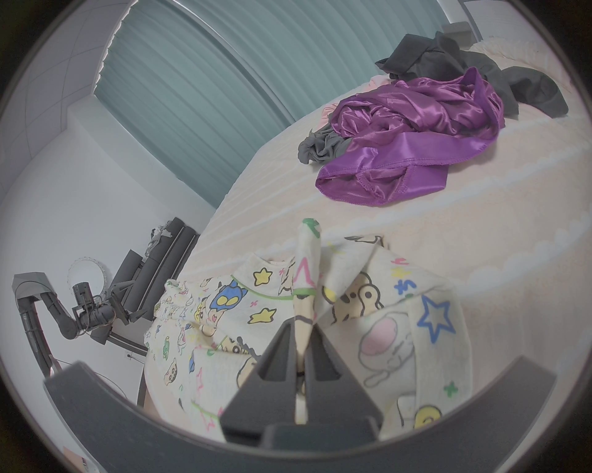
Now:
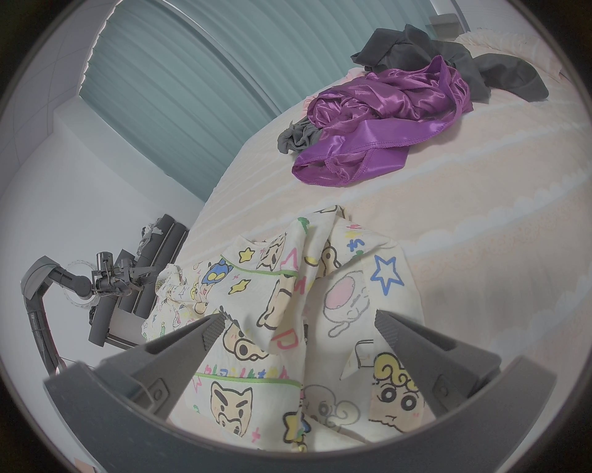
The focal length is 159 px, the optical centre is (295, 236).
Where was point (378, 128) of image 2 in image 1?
[417, 142]
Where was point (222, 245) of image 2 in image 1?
[234, 261]
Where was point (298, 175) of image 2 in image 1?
[322, 189]
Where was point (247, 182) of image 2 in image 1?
[262, 191]
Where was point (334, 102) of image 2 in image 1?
[362, 110]
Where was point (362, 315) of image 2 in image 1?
[404, 364]
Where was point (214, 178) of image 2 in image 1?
[225, 184]
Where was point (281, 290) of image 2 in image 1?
moved
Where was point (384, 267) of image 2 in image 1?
[433, 311]
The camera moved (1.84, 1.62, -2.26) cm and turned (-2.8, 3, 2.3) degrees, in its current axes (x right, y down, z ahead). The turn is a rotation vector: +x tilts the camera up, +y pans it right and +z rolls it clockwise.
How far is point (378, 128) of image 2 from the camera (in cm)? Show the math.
In image 1: (417, 142)
Lens distortion: too large to triangulate
Depth: about 14.0 cm
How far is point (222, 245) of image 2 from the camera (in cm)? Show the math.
In image 1: (234, 261)
Lens distortion: small
Without the rotation = (234, 261) rotated by (2.8, -3, -2.3) degrees = (226, 256)
Parallax in y = 256 - 245 = 11 px
Pixels from centre = 256 - 236 = 20 px
Depth = (focal length * move down - pixels from centre * move ahead) / parallax = (159 * 1.62 - 20 * (-2.26)) / 11 = (257.58 - (-45.2)) / 11 = 302.78 / 11 = 27.5 cm
